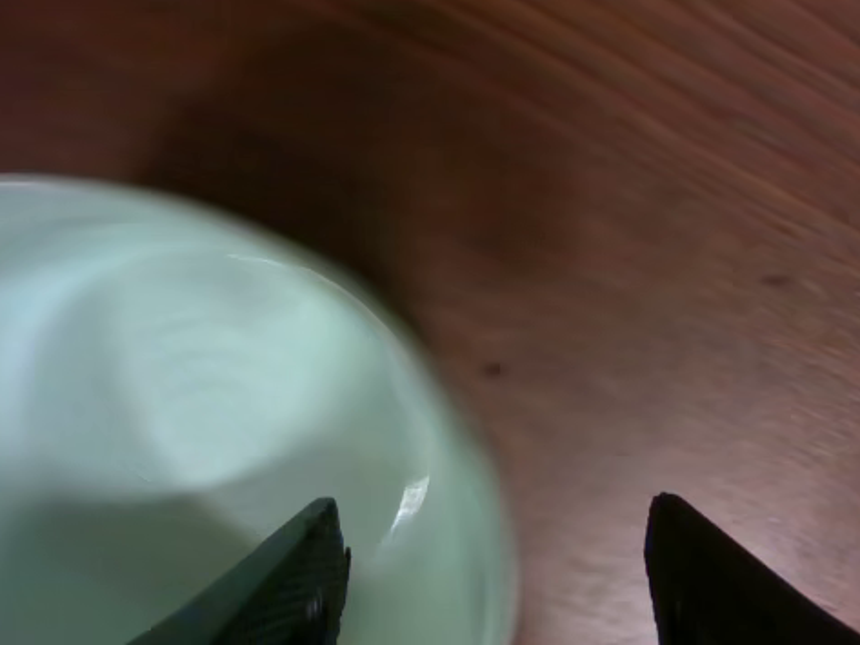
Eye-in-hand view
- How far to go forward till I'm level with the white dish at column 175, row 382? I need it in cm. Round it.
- 4 cm.
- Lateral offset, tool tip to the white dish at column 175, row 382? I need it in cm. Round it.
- 7 cm left.
